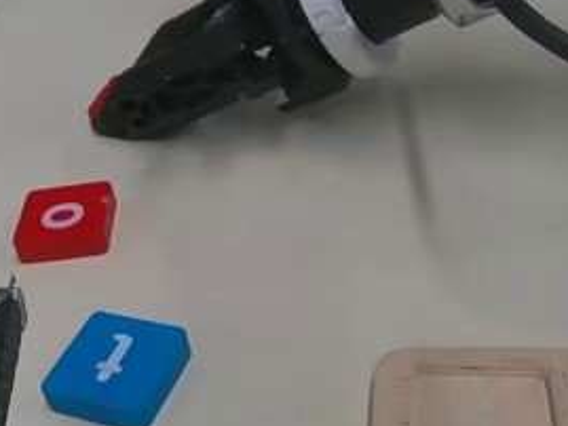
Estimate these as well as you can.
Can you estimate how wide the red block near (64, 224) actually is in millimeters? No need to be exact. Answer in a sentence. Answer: My estimate is 35 mm.
